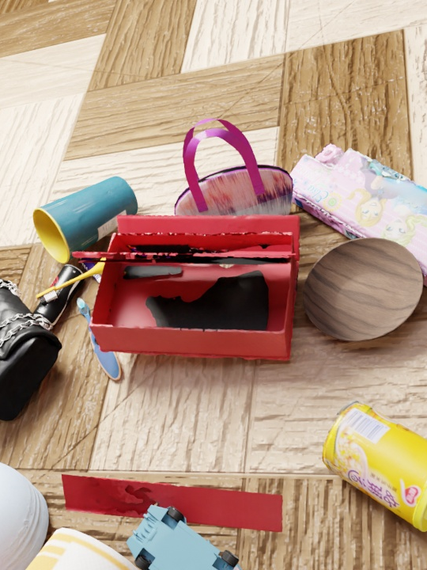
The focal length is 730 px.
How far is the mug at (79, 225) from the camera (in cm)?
93.3
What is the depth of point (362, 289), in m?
0.724
